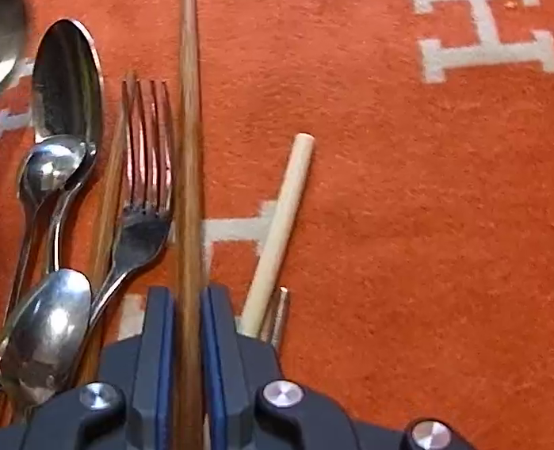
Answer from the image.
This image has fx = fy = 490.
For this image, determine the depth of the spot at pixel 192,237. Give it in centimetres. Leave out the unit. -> 13.5
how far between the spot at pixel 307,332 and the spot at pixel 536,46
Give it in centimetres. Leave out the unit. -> 11.0
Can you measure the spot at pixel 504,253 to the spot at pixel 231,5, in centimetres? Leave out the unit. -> 12.7
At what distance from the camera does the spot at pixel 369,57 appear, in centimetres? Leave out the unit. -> 14.5
